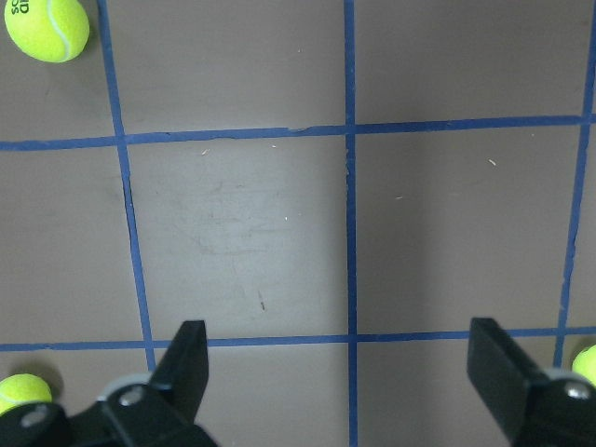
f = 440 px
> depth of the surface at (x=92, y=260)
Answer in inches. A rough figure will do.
19 inches.
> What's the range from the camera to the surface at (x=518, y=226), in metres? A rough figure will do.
0.47 metres.
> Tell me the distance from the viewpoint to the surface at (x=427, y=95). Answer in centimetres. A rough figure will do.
44 centimetres.
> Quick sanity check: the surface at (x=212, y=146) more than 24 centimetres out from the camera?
Yes.
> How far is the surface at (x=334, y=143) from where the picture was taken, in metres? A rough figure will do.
0.45 metres.
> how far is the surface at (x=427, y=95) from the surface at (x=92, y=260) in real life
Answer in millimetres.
401 millimetres.
